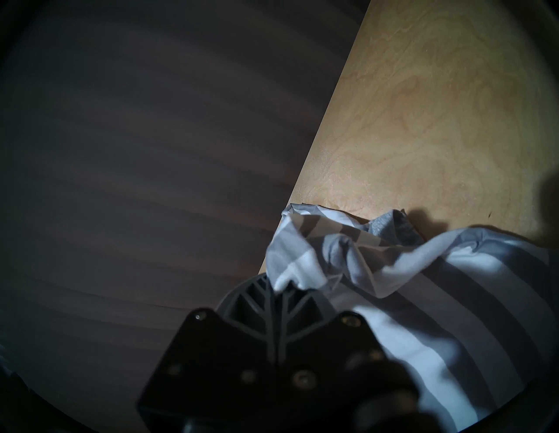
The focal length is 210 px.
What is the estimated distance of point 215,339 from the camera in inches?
2.56

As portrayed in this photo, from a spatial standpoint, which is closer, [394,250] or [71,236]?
[394,250]

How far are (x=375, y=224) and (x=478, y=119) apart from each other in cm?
10.5

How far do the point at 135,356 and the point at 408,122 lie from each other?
144.2 centimetres

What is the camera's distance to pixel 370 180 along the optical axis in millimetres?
194

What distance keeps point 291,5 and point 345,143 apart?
0.726 metres

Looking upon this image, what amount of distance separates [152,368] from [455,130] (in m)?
1.544

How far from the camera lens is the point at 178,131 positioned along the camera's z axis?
66.1 centimetres

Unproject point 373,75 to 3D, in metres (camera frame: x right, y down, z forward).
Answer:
(0.108, -0.156, 0.217)

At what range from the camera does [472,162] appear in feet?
0.389

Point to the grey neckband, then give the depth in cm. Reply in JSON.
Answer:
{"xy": [390, 230], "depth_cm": 14.9}

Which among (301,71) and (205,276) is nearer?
(301,71)

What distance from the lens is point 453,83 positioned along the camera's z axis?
13.5 centimetres

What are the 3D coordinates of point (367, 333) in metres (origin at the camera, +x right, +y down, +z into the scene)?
(0.031, 0.040, 0.066)

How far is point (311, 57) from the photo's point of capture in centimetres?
69.8

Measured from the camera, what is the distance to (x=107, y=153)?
23.95 inches

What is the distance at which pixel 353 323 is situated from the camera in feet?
0.237
